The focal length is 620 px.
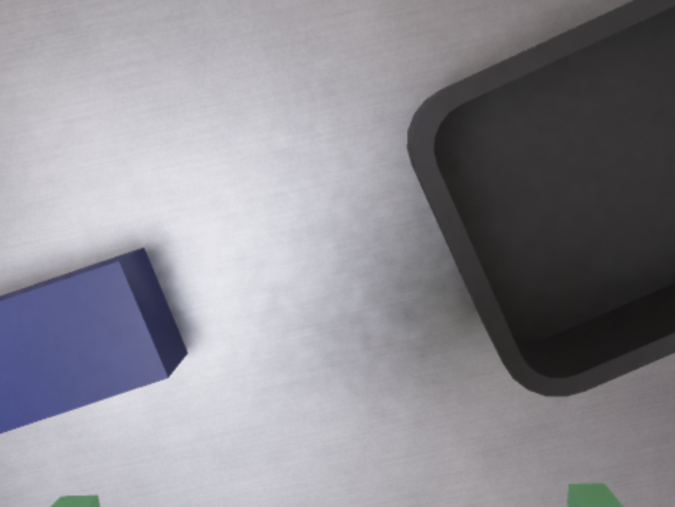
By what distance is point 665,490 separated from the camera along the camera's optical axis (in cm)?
18.0

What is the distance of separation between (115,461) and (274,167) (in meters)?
0.097

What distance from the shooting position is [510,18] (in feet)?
0.506

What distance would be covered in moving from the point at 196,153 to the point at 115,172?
0.072ft

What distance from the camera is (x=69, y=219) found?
0.569 ft

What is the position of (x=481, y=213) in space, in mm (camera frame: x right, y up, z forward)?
(38, 11, 163)

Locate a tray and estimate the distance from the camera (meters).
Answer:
(665, 169), 0.157 meters

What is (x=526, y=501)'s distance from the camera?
0.183 meters

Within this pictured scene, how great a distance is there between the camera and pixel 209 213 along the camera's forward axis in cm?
17.1

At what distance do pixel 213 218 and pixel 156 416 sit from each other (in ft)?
0.198

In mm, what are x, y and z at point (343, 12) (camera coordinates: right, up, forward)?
(2, 62, 157)

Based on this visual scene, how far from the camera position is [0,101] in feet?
0.550

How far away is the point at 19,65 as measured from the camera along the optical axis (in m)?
0.165

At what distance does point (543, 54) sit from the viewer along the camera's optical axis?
12.9 centimetres

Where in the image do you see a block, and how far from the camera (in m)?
(68, 342), 0.163 m
